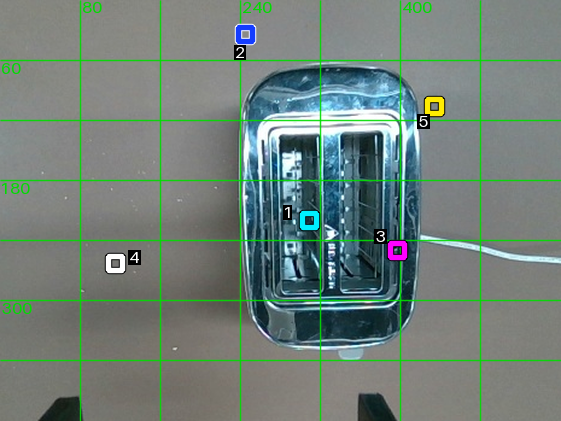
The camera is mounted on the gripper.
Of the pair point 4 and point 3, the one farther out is point 4.
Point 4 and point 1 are 27.6cm apart.
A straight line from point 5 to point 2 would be 24.2cm long.
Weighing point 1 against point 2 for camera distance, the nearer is point 1.
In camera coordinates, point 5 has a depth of 57.7cm.
